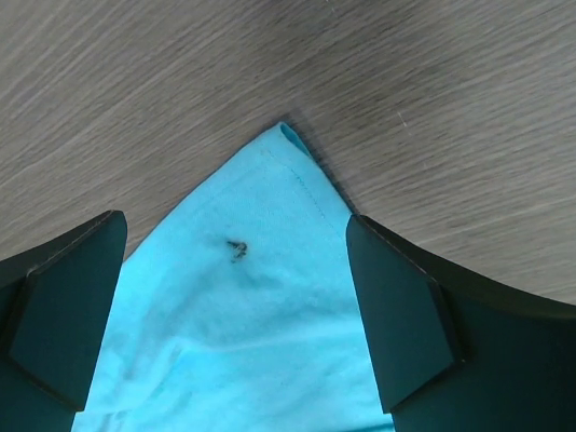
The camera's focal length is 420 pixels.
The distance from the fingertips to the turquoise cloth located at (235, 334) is 12.6 cm.
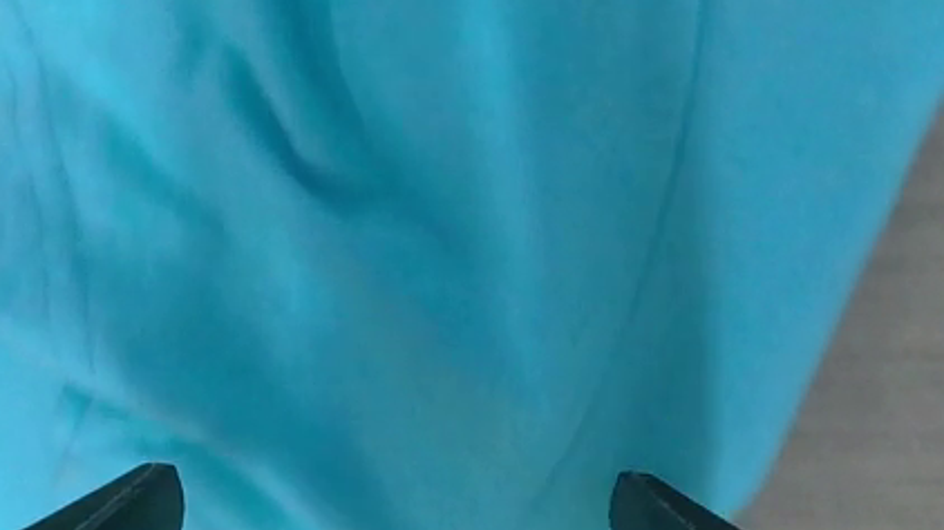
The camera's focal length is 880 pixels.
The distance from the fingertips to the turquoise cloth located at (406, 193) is 5.5 cm.
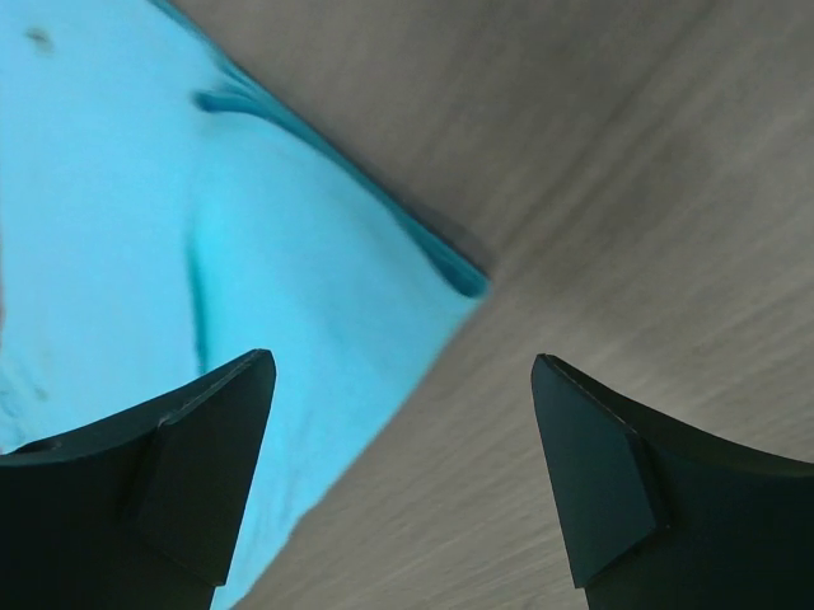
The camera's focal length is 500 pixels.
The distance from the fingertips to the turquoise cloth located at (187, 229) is 16.5 cm.
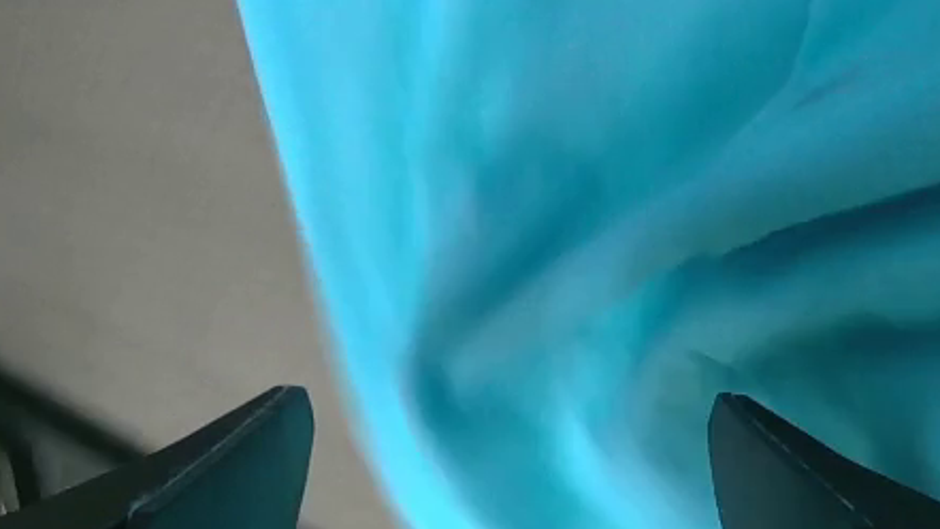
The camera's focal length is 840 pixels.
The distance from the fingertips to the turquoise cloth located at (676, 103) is 6.2 cm.
